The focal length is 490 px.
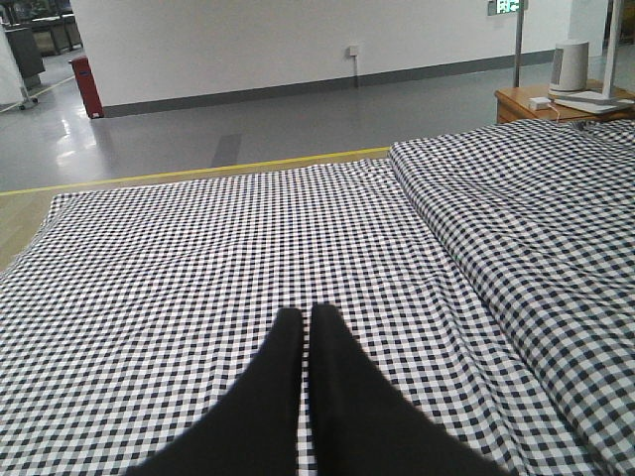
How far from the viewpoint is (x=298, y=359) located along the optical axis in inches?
3.60

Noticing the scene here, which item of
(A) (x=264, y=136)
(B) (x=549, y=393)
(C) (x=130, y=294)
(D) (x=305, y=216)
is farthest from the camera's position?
(A) (x=264, y=136)

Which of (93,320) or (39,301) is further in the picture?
(39,301)

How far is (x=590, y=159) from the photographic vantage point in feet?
3.57

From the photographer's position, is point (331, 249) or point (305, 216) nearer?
point (331, 249)

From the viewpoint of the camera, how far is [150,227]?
1.27 metres

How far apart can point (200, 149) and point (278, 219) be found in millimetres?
2517

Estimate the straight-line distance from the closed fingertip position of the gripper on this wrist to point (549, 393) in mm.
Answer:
632

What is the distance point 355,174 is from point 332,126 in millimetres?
2338

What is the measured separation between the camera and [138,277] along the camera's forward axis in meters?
1.05

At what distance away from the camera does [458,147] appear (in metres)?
1.32

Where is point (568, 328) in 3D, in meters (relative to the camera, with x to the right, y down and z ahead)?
(0.340, 0.145, 0.640)

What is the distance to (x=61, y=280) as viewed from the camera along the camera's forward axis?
1091 mm

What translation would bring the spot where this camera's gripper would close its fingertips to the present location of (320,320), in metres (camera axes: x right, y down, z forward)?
(0.003, -0.008, -0.016)

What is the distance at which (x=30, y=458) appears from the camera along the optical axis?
0.66m

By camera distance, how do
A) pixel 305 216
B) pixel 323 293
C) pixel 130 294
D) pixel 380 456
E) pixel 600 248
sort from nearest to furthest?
pixel 380 456 → pixel 600 248 → pixel 323 293 → pixel 130 294 → pixel 305 216

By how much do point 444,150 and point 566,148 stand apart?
0.29m

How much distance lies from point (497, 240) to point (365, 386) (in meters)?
0.85

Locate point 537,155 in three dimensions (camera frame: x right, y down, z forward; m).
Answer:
(0.547, -0.145, 1.167)

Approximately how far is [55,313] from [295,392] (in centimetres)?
102.5

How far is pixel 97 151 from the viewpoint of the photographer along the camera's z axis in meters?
3.91

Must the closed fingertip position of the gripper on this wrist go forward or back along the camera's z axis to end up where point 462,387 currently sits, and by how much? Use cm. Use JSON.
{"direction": "forward", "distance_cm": 54.8}

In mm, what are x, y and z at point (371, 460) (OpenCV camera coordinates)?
(8, 29, 60)

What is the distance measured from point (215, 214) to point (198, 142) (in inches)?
101.92

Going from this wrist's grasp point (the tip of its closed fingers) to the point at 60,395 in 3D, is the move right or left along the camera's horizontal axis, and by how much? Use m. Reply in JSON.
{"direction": "left", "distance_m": 0.375}

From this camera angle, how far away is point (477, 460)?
0.192 ft

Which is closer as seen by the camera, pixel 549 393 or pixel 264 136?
pixel 549 393
